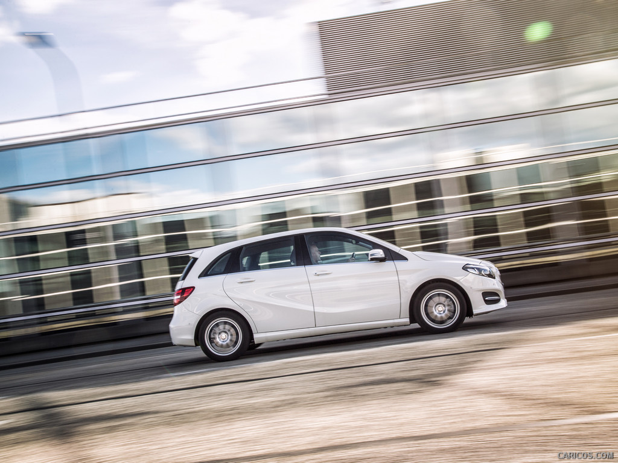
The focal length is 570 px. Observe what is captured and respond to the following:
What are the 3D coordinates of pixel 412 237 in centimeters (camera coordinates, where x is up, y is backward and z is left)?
(-19, -1697, -308)

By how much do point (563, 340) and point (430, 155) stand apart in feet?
38.4

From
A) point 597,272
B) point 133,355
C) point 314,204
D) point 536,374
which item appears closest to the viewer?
point 536,374

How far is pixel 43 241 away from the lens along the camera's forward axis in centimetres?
1781

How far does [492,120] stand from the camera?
56.1 feet

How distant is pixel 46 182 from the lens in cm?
1780

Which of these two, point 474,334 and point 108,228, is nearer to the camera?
point 474,334

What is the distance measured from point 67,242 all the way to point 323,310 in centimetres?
1296

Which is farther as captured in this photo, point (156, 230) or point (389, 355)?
point (156, 230)

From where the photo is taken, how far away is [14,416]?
5.94 m

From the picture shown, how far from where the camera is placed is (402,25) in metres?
17.4

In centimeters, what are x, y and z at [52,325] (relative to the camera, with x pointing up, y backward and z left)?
(-281, -1694, 762)

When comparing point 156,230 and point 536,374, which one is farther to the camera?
point 156,230

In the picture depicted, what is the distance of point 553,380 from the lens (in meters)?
4.45

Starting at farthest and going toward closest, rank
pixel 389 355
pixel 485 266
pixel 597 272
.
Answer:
pixel 597 272 → pixel 485 266 → pixel 389 355

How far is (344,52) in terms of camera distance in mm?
17359

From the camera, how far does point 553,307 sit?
29.4 feet

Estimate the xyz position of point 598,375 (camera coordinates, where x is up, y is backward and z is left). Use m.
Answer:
(-1.13, -4.46, -2.27)

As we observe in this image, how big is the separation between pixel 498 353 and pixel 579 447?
2.65 meters

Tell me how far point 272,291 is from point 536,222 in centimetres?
1188

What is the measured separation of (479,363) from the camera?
533cm

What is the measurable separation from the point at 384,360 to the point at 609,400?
2608 millimetres

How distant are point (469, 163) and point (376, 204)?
9.86 feet
